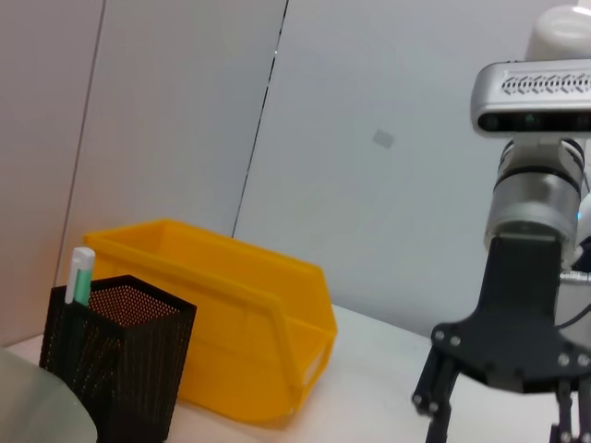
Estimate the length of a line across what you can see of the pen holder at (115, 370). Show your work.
True span ≈ 9.7 cm
Edge pixels: (44, 334), (183, 365)
Apparent span = sqrt((183 - 44)^2 + (365 - 334)^2) = 142 px
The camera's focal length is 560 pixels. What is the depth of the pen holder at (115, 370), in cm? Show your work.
Depth = focal length * true span / apparent span = 560 * 9.7 / 142 = 38.3 cm
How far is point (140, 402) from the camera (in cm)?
38.5
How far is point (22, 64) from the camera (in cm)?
43.4
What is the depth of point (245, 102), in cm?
82.3
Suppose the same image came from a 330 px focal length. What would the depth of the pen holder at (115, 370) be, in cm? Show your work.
Depth = focal length * true span / apparent span = 330 * 9.7 / 142 = 22.5 cm
